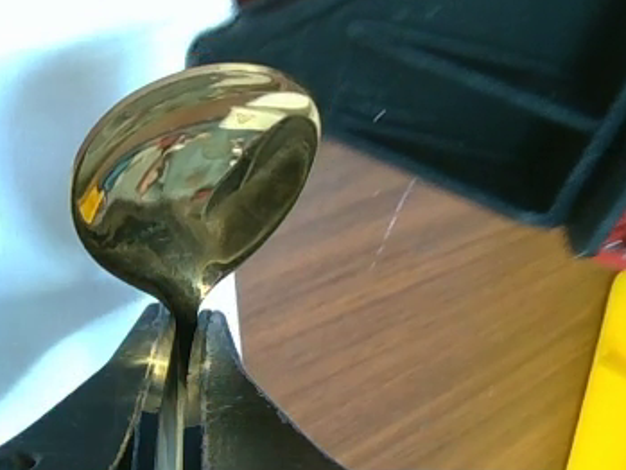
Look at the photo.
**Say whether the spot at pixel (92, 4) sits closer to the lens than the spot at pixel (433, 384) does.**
yes

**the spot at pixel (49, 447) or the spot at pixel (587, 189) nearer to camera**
spot at pixel (49, 447)

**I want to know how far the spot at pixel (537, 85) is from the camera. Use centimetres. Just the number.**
13.5

